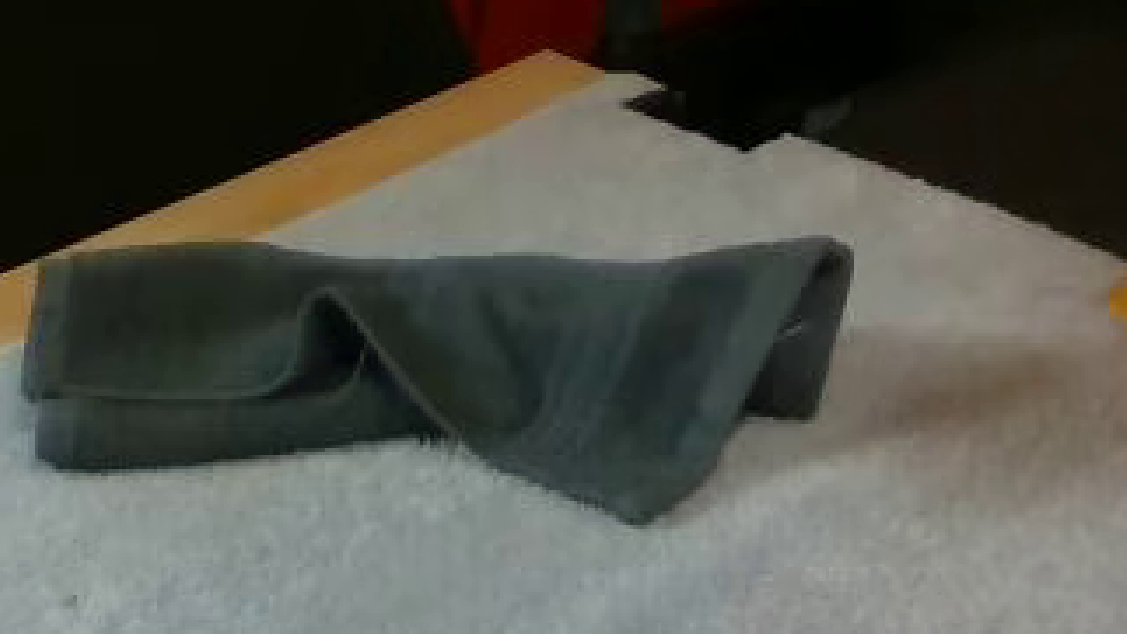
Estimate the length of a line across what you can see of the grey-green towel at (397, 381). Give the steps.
True size: about 24.9 cm
Endpoints: (22, 384), (824, 379)
Size in the image = sqrt((824 - 22)^2 + (384 - 379)^2) = 802 px
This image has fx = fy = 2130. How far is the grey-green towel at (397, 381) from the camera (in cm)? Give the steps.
Distance from the camera = focal length * true size / size in the image = 2130 * 24.9 / 802 = 66.1 cm
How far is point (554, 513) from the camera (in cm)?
61.1
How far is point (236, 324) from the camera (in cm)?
69.1
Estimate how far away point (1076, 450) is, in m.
0.62
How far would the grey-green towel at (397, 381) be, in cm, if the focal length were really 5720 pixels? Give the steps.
Distance from the camera = focal length * true size / size in the image = 5720 * 24.9 / 802 = 177.6 cm
